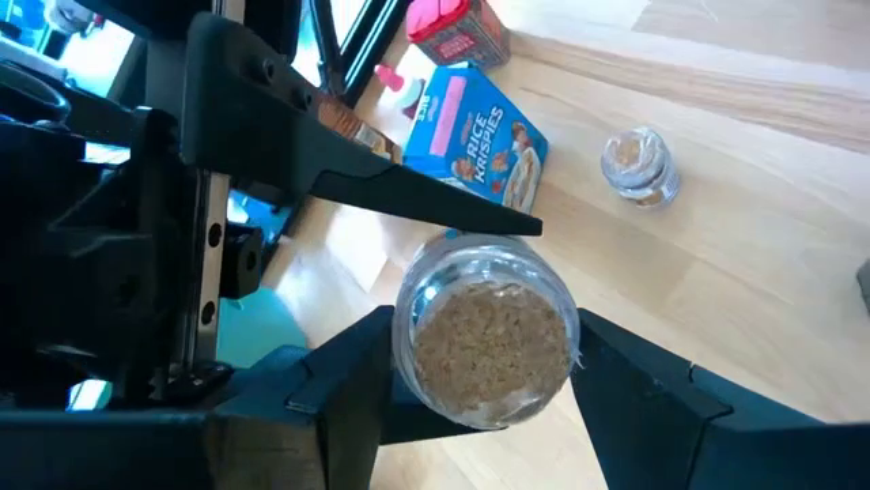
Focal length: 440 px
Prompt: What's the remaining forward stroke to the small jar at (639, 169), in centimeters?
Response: 17.8

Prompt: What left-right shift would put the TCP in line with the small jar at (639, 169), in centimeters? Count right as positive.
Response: +11.4

